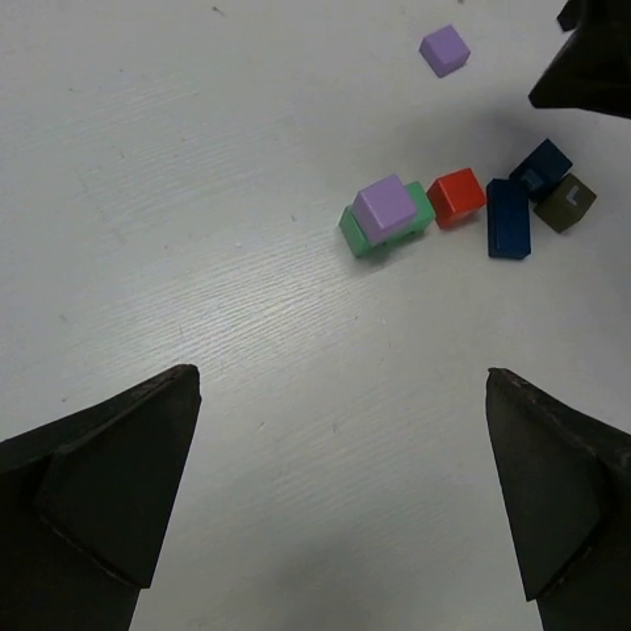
Between the red-orange cube at (456, 196) and the lilac cube at (444, 51), the one closer to the gripper's fingertips is the red-orange cube.
From the jaws, the blue block at (509, 230) is off to the right as seen in the photo.
Along the image's vertical axis, the lilac cube at (444, 51) is displaced from the blue block at (509, 230) in this direction: up.
